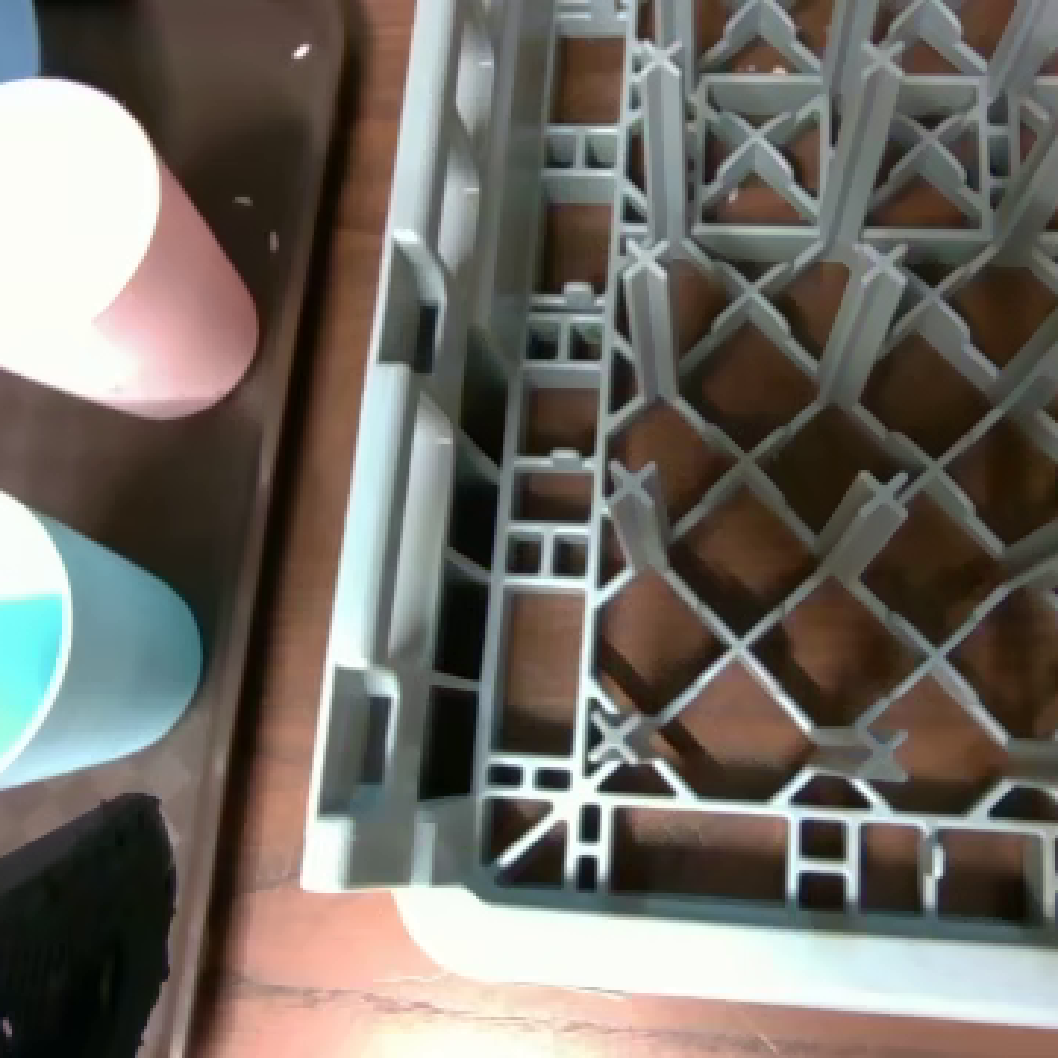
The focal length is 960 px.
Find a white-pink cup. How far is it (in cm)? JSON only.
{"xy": [54, 268], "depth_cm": 26.0}
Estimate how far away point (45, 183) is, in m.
0.26
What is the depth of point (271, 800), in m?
0.29
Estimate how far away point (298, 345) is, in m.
0.32
